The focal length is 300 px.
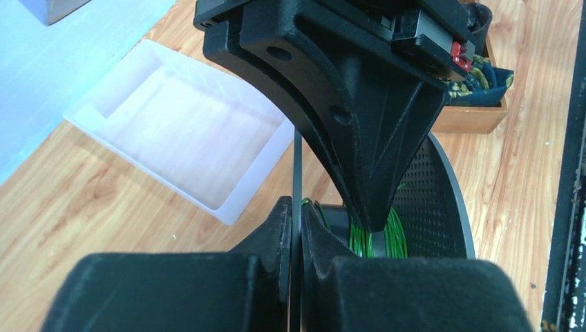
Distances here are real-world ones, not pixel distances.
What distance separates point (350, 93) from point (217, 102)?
0.404 m

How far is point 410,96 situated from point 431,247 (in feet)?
0.242

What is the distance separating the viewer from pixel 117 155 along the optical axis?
444 mm

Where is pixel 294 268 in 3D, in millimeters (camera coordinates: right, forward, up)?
(-1, 105, -35)

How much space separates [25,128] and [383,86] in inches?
22.11

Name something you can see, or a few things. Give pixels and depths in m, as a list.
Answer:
- translucent white tray [186,117]: 0.462 m

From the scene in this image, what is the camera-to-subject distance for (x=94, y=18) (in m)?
0.484

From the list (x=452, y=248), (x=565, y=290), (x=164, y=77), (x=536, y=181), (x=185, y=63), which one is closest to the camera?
(x=452, y=248)

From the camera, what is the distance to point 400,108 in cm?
13.0

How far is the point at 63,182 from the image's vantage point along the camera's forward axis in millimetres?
431

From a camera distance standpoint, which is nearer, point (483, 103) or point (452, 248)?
point (452, 248)

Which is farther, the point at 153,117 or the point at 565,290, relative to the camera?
the point at 153,117

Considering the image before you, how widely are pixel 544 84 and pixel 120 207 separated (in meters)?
0.629

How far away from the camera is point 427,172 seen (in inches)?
6.04

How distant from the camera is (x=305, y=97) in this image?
0.109m

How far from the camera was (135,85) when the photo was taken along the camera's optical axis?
0.482m

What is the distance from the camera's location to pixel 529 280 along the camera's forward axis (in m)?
0.319

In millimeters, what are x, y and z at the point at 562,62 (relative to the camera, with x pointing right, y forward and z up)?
(398, 445, 160)
